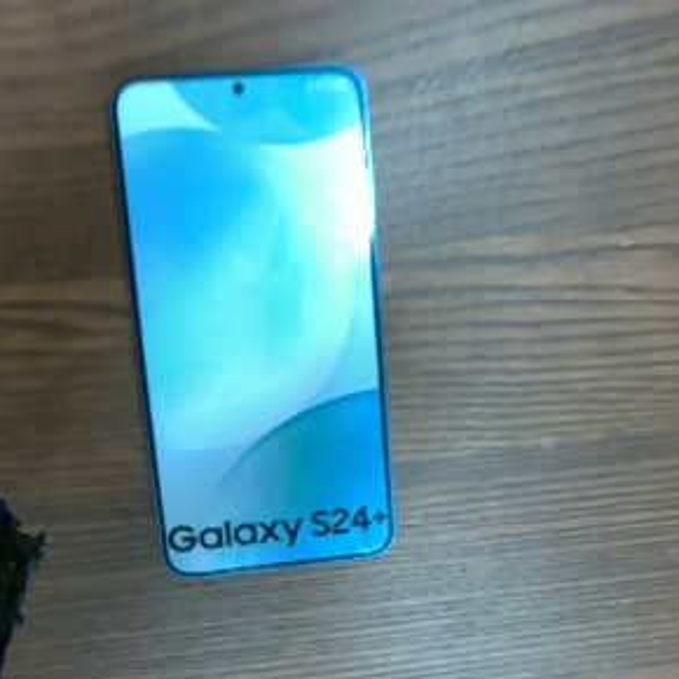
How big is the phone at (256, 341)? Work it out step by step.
Actual span ~ 15.5 cm
Opposite edges: (238, 72), (272, 565)
Span in the image = sqrt((272 - 238)**2 + (565 - 72)**2) = 494 px
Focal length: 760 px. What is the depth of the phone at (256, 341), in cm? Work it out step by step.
Distance = focal length * actual span / span in the image = 760 * 15.5 / 494 = 23.8 cm
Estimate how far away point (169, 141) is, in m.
0.223
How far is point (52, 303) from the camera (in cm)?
23.4
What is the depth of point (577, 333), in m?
0.258
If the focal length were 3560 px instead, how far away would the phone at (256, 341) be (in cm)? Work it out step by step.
Distance = focal length * actual span / span in the image = 3560 * 15.5 / 494 = 111.7 cm
